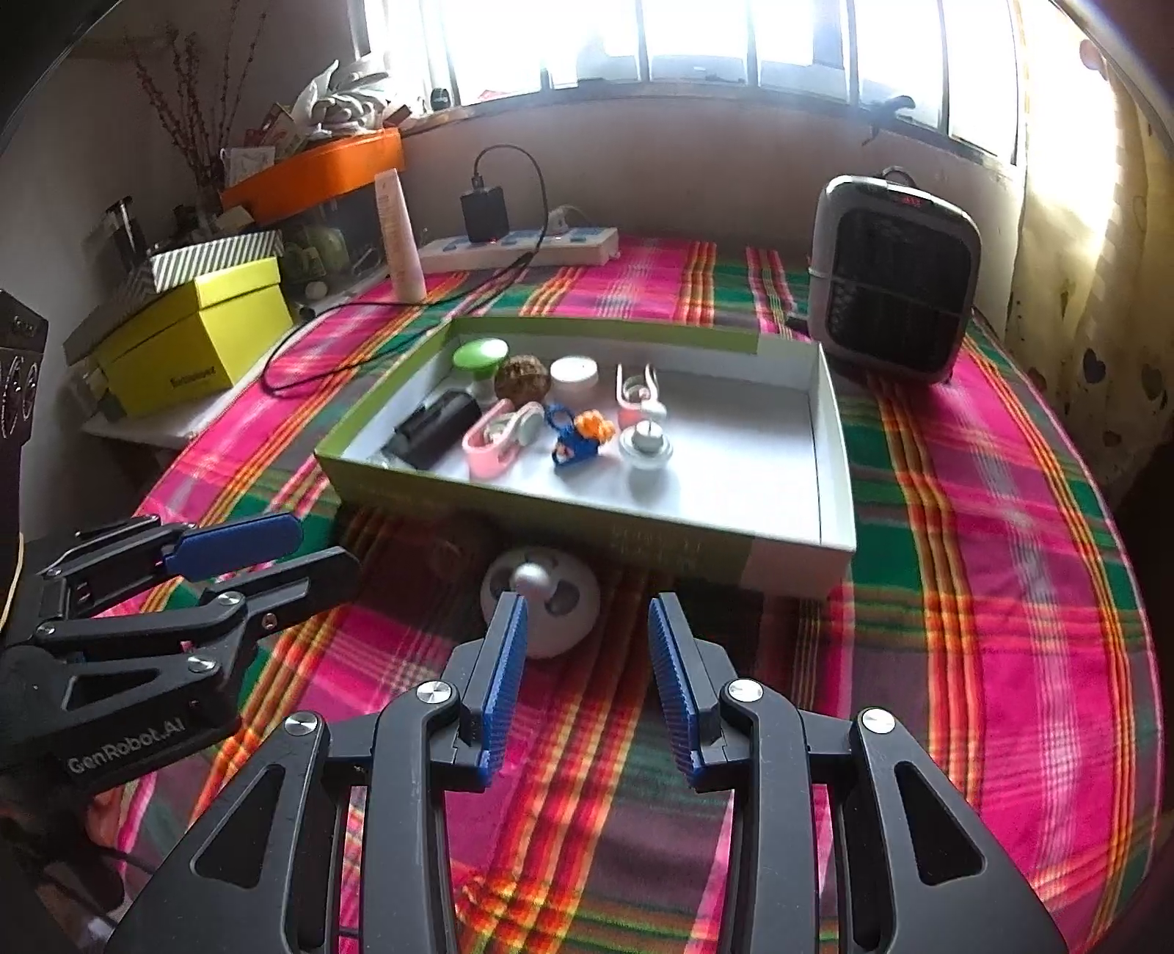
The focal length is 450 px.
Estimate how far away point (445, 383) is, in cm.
28.8
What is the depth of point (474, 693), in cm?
7.9
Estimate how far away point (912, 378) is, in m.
0.243
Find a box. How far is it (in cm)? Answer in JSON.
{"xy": [661, 544], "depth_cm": 15.9}
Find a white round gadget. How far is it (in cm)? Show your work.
Location: (544, 599)
Opposite edges: (497, 557), (587, 635)
Apparent size = sqrt((587 - 497)^2 + (635 - 557)^2) = 119 px
True size: about 4.4 cm
Distance = focal length * true size / apparent size = 450 * 4.4 / 119 = 16.6 cm
